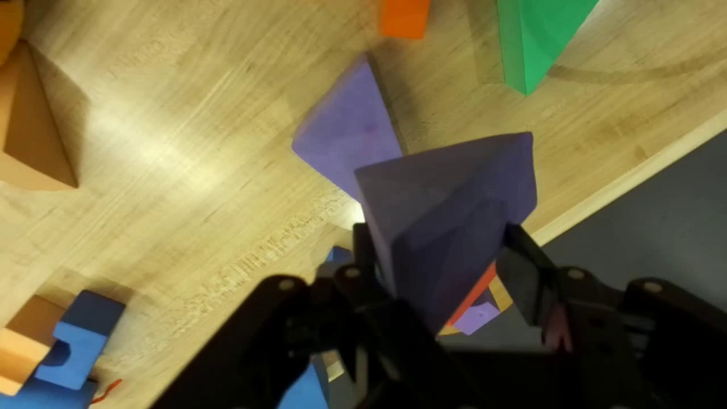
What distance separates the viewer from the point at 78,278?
35.0 centimetres

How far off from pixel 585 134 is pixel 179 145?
0.309 meters

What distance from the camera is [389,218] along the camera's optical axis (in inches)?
5.23

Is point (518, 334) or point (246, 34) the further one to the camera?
point (518, 334)

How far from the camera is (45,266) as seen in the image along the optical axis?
13.44 inches

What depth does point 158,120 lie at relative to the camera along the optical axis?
291mm

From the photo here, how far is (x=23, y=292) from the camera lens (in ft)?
1.155

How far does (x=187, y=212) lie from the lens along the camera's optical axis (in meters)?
0.329

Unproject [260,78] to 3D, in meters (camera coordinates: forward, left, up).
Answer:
(0.284, 0.070, 0.086)

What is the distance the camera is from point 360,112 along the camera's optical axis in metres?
0.263

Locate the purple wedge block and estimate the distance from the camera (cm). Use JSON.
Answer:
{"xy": [448, 192], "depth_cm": 13.9}

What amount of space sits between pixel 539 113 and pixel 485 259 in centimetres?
20.7

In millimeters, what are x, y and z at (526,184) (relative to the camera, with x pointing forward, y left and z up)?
(172, -67, 8)

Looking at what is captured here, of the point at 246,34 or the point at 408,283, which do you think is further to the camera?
the point at 246,34

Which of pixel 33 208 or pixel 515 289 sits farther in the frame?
pixel 33 208

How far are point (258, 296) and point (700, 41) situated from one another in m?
0.357

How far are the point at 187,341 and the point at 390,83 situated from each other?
0.995ft

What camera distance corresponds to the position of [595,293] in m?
0.114
